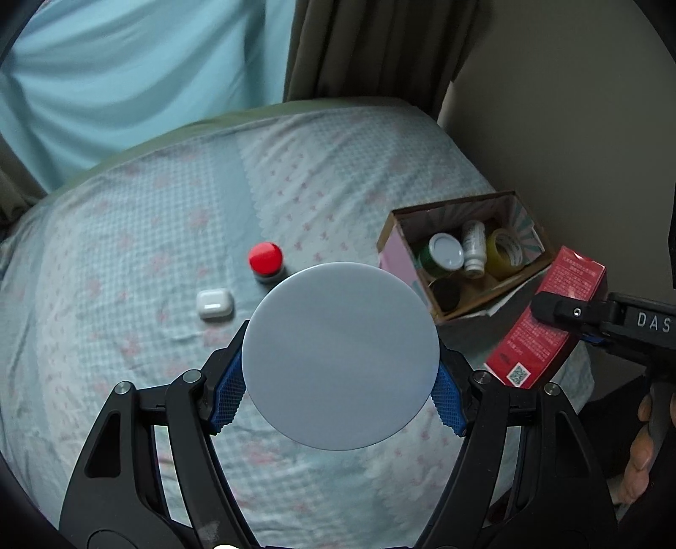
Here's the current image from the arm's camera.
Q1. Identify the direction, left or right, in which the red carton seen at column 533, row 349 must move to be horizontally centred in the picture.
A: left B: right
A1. A

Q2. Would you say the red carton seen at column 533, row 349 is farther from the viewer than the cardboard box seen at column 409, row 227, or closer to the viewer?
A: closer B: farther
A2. A

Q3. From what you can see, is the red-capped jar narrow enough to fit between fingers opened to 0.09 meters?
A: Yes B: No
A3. A

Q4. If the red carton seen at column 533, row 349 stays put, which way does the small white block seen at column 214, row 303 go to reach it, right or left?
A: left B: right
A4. B

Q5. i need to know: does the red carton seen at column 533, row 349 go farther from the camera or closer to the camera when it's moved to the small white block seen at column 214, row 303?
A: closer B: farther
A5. B

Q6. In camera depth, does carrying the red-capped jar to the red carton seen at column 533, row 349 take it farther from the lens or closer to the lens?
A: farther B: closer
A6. B

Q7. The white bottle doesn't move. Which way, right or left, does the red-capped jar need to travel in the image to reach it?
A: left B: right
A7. B

